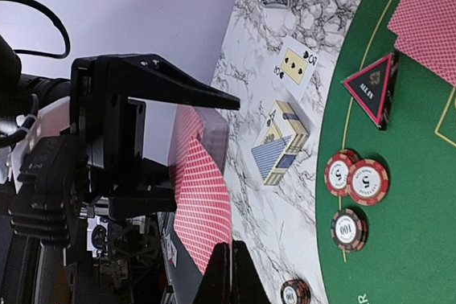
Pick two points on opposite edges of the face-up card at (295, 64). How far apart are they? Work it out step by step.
Real span ≈ 6.0 cm
Opposite edges: (286, 87), (303, 45)
Apparent span = √((303 − 286)² + (87 − 45)²) = 45 px
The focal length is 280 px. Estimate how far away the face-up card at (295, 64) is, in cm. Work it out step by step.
Depth = focal length × real span / apparent span = 280 × 6.0 / 45 = 37.3 cm
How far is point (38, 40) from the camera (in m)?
0.521
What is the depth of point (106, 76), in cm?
14.6
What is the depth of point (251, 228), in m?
0.399
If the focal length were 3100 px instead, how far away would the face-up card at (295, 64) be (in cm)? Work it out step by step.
Depth = focal length × real span / apparent span = 3100 × 6.0 / 45 = 413.3 cm
